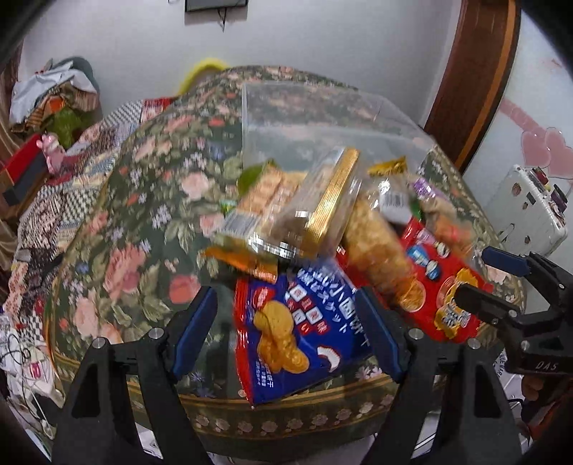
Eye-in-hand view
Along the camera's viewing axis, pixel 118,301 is 14.8 cm out.
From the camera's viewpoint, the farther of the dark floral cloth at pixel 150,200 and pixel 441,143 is pixel 441,143.
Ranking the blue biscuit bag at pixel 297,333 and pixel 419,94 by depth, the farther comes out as pixel 419,94.
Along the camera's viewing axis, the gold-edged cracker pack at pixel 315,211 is 12.8 cm out.
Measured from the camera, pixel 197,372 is 12.0 cm away.
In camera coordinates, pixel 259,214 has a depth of 14.7 cm.
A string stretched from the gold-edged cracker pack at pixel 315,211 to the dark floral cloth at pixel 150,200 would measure 19.4 cm.
